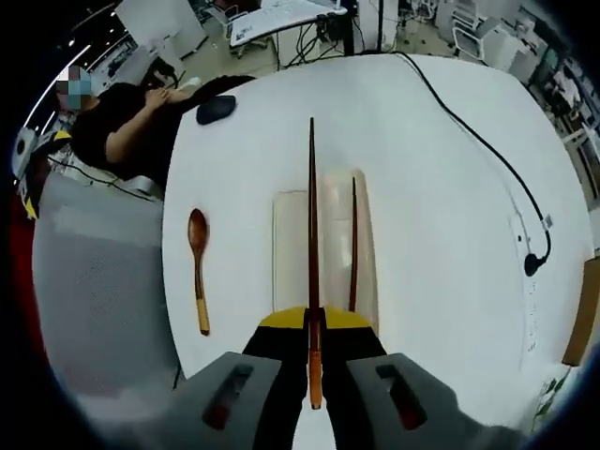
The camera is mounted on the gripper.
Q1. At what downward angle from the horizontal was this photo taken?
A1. 71 deg

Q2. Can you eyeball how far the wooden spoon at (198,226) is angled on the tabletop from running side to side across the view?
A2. 88 deg

